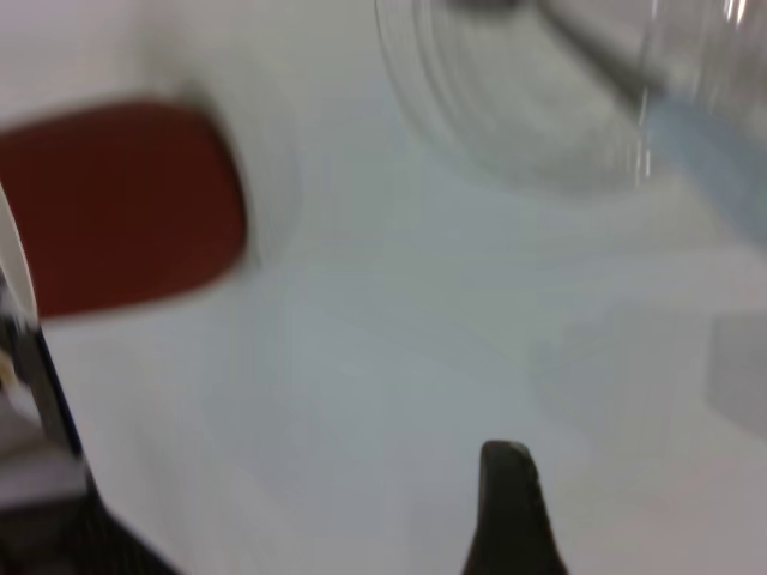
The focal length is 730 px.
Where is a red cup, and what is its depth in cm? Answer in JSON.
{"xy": [120, 204], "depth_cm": 27.8}
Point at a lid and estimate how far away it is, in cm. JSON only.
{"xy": [514, 108], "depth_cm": 17.7}
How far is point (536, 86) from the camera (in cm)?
17.0
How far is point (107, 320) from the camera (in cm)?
59.4
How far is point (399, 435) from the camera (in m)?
0.271
